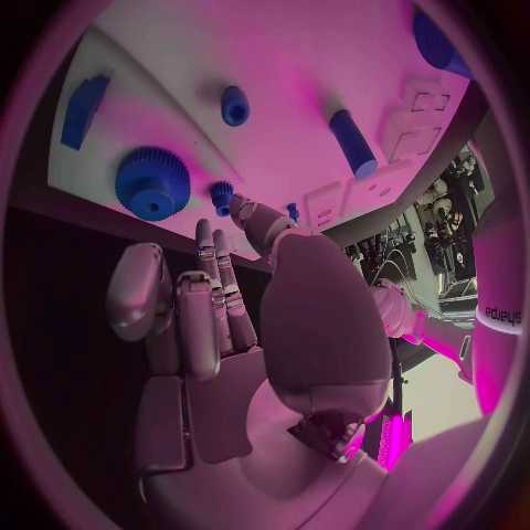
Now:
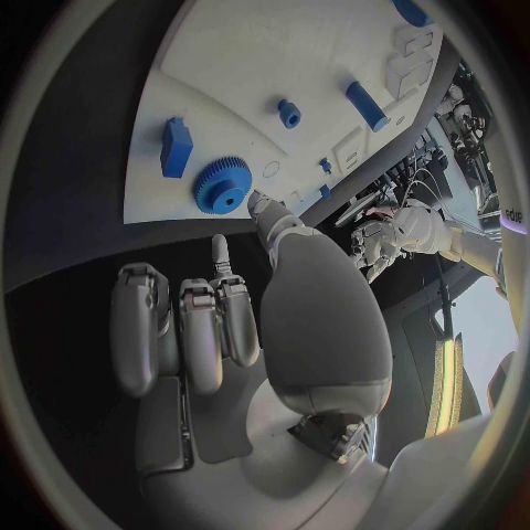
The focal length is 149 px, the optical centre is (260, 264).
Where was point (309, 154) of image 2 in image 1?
[274, 190]
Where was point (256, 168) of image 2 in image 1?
[200, 180]
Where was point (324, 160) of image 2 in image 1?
[292, 205]
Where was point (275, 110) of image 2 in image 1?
[218, 98]
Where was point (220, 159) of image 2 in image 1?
[150, 149]
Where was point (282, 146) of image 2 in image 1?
[231, 160]
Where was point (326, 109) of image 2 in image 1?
[300, 134]
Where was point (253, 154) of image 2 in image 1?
[195, 159]
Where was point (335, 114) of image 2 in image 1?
[312, 148]
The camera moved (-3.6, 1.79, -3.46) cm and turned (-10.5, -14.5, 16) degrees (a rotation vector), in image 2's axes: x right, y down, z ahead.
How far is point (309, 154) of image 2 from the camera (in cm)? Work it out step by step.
Match in image 1: (274, 190)
Lens distortion: too large to triangulate
Depth by eye ≈ 17.0 cm
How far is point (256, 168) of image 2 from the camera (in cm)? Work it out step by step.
Match in image 1: (200, 180)
Lens distortion: too large to triangulate
Depth by eye ≈ 15.0 cm
